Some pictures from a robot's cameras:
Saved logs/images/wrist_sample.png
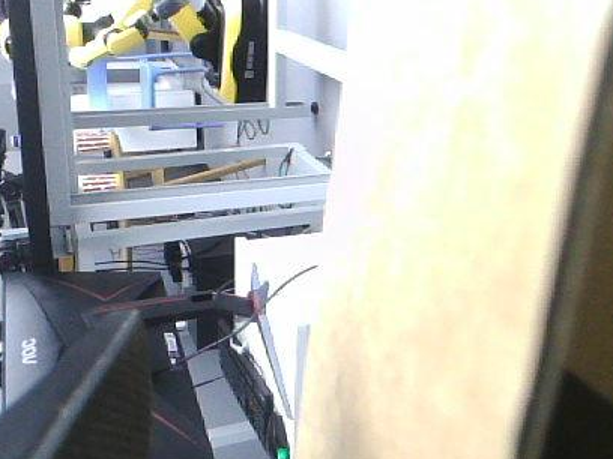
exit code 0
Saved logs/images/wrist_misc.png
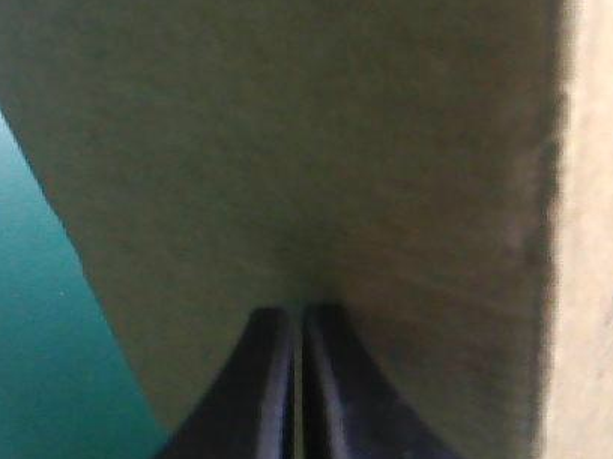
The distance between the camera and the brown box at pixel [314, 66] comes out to 0.1 metres.
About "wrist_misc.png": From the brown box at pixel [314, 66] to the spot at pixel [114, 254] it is 0.1 metres.
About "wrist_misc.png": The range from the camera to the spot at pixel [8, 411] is 0.3 metres.
